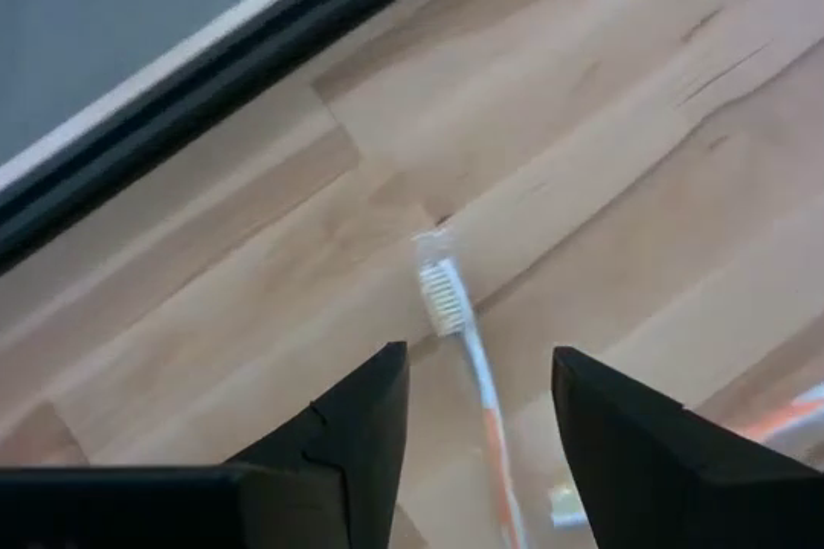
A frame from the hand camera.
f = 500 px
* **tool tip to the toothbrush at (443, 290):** 110 mm
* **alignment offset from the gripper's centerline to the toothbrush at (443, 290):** 7 mm left, 23 mm down
